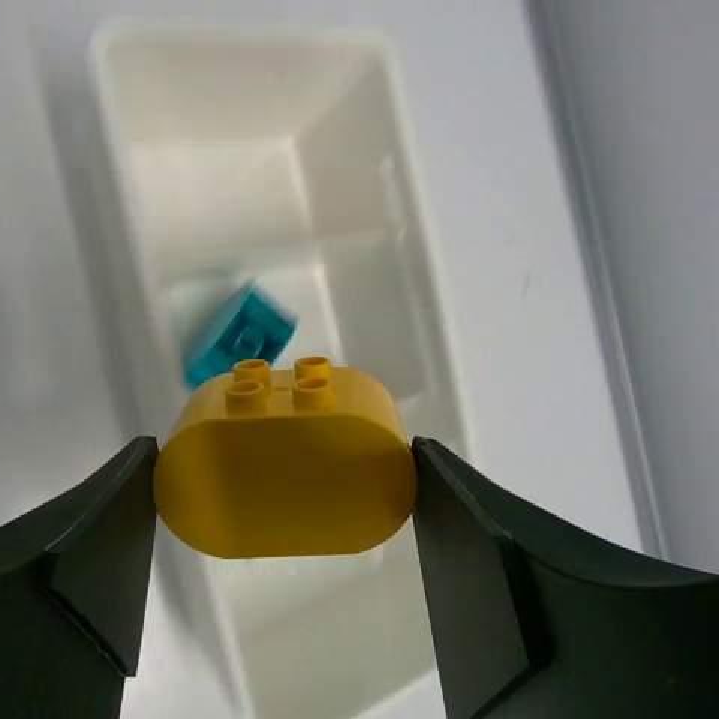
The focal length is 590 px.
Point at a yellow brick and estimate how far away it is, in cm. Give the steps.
Position in the image: (285, 495)
Opposite edges: (158, 461), (411, 453)
Apparent size = √((411 - 158)² + (461 - 453)²) = 253 px
Actual size ≈ 5.7 cm
Depth = focal length × actual size / apparent size = 590 × 5.7 / 253 = 13.3 cm
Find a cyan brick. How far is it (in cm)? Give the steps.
Position in the image: (231, 337)
Opposite edges: (197, 387), (273, 303)
Apparent size = √((273 - 197)² + (387 - 303)²) = 113 px
Actual size ≈ 5.7 cm
Depth = focal length × actual size / apparent size = 590 × 5.7 / 113 = 29.8 cm
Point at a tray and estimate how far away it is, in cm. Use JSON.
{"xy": [243, 45], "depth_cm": 24.7}
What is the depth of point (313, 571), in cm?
34.5
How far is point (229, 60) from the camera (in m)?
0.254
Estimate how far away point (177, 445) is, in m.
0.132
